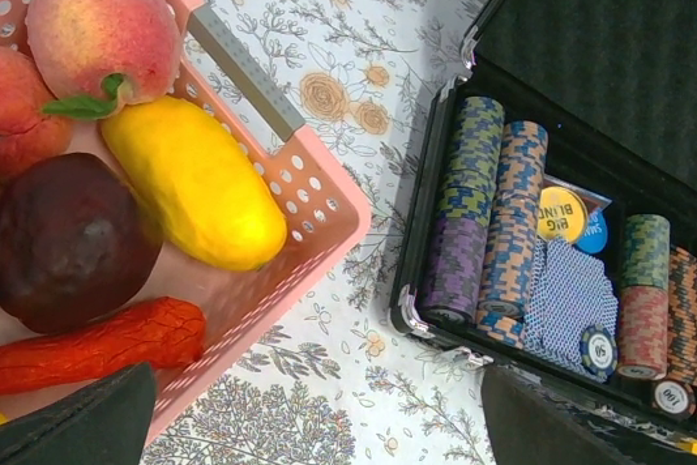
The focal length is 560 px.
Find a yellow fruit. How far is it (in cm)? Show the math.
Position in the image: (192, 178)
Edge pixels: (144, 104), (256, 269)
Span in the image = √((256 − 144)² + (269 − 104)²) = 199 px
True span ≈ 10.6 cm
Distance = focal length × true span ÷ span in the image = 560 × 10.6 ÷ 199 = 29.8 cm
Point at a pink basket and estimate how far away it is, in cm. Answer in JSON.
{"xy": [316, 184], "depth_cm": 30.8}
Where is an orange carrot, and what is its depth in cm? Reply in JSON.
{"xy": [55, 354], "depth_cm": 27.1}
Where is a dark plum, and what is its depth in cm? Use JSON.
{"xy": [68, 243], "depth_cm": 24.5}
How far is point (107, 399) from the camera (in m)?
0.118
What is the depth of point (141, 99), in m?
0.290
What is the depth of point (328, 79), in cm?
41.6
